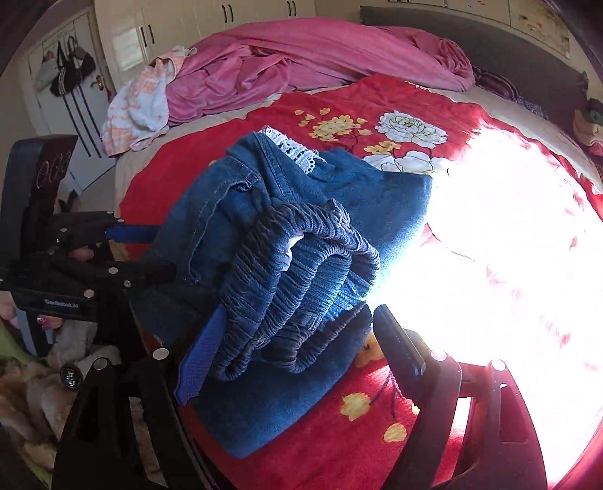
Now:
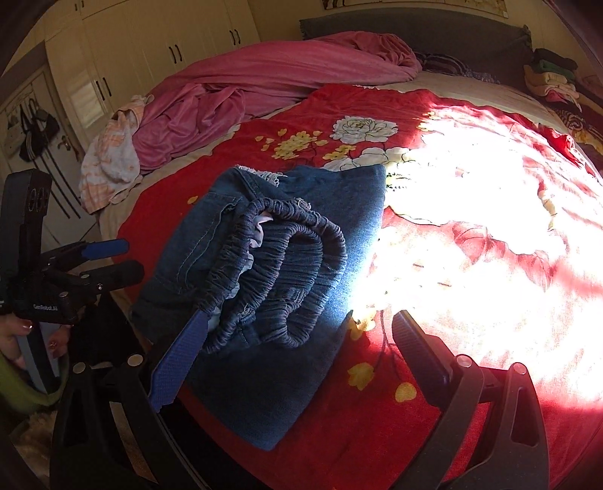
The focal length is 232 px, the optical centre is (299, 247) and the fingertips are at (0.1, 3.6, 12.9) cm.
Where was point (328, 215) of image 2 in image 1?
[363, 221]
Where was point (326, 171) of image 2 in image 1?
[369, 167]
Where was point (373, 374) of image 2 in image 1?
[368, 408]
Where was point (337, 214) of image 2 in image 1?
[373, 220]
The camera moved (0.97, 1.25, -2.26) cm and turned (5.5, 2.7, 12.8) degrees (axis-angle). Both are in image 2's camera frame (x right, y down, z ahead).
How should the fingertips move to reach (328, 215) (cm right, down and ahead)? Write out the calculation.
Match in image 1: (363, 221)
Lens distortion: small
Without the rotation = (363, 221) rotated by (-5.5, -2.7, -12.8) degrees = (346, 231)
Parallax in x = 346 − 328 = 18 px
Pixels from centre = 346 − 299 = 47 px
Depth = (focal length × move right − pixels from centre × move ahead) ÷ parallax = (232 × 0.97 − 47 × (-2.26)) ÷ 18 = (225.04 − (-106.22)) ÷ 18 = 331.26 ÷ 18 = 18.4 cm
Right of the camera = (x − centre x) × depth ÷ focal length = (328 − 299) × 18.4 ÷ 232 = 2.3 cm
Down from the camera = (y − centre y) × depth ÷ focal length = (215 − 247) × 18.4 ÷ 232 = -2.5 cm
Offset = (right, down, depth) − fingertips = (2.3, -2.5, 18.4) − (0.1, 3.6, 12.9) = (2.2, -6.1, 5.5) cm
Between the fingers? no
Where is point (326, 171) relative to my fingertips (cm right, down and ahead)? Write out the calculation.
Match in image 1: (369, 167)
Lens distortion: too large to triangulate
Depth ≈ 21.6 cm
Right of the camera ≈ 2.7 cm
Down from the camera ≈ -7.3 cm
Offset = (right, down, depth) − fingertips = (2.7, -7.3, 21.6) − (0.1, 3.6, 12.9) = (2.6, -10.9, 8.7) cm
Between the fingers? no
